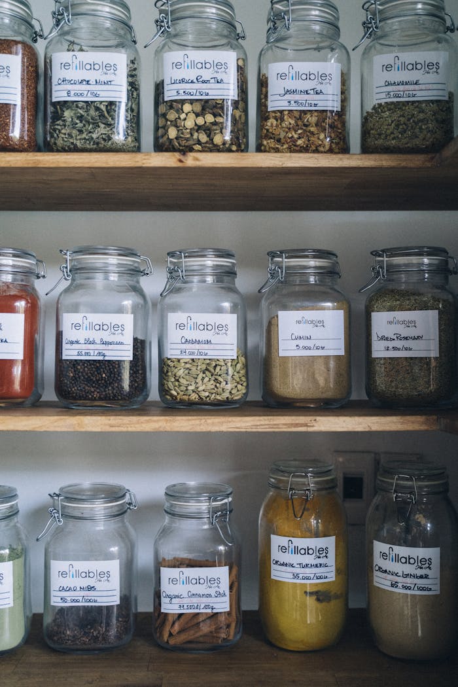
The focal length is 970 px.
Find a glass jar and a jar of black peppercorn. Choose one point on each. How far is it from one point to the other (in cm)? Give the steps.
Glass jar: at (303, 557), depth ≈ 113.2 cm
Jar of black peppercorn: at (103, 328), depth ≈ 113.6 cm
Gap in the image plane ≈ 35.6 cm
Depth gap = 113.6 - 113.2 = 0.4 cm
Distance = √(gap in the image plane² + depth gap²) = √(35.6² + 0.4²) = 35.6 cm
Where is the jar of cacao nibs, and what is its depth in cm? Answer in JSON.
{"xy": [89, 568], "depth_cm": 114.6}
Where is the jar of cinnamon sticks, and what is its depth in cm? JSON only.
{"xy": [197, 570], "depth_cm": 114.5}
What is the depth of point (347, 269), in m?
1.31
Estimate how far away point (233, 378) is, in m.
1.15
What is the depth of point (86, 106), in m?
1.11
